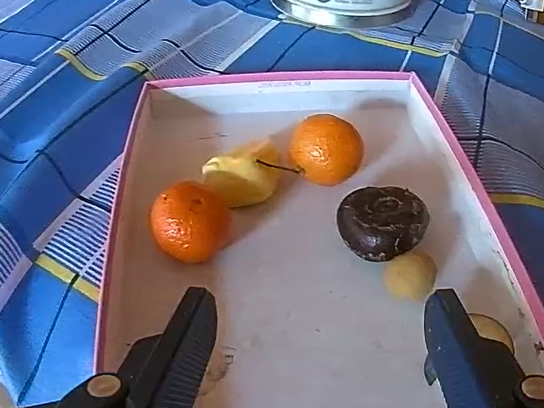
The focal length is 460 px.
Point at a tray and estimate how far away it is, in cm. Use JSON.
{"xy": [122, 209], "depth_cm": 21.5}
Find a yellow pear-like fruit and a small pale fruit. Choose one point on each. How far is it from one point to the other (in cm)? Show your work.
Yellow pear-like fruit: pixel (243, 173), depth: about 23.2 cm
Small pale fruit: pixel (410, 274), depth: about 20.2 cm
Offset in the image plane: about 9.2 cm
Depth offset = 23.2 - 20.2 = 3.0 cm
Straight-line distance = sqrt(offset in the image plane^2 + depth offset^2) = sqrt(9.2^2 + 3.0^2) = 9.7 cm
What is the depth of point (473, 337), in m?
0.09
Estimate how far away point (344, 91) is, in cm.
31.0
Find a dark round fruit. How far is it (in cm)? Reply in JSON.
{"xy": [384, 222], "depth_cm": 21.7}
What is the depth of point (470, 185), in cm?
24.0
